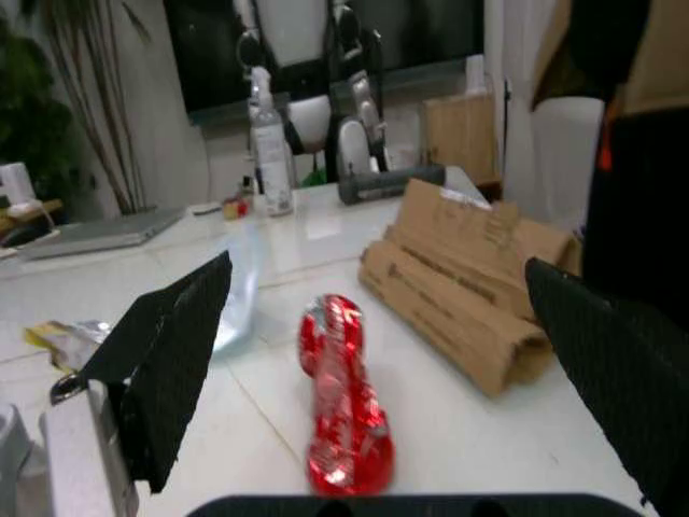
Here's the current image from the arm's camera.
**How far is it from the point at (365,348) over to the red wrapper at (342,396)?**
3.9 in

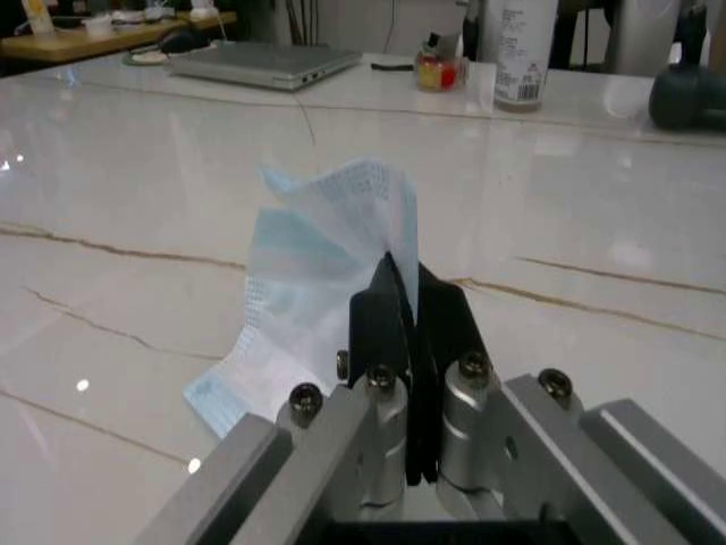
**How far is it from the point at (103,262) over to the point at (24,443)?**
4.4 in

